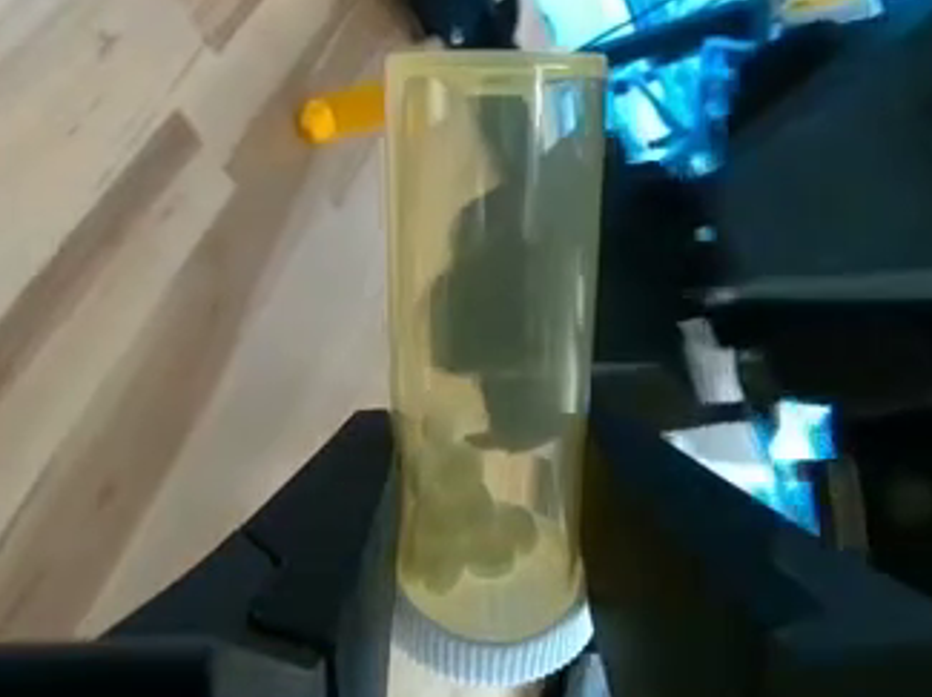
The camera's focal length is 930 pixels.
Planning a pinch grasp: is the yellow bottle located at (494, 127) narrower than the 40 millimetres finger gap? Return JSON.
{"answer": true}
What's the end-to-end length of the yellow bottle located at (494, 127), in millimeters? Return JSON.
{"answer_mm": 65}
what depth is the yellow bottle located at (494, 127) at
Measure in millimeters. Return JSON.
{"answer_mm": 92}
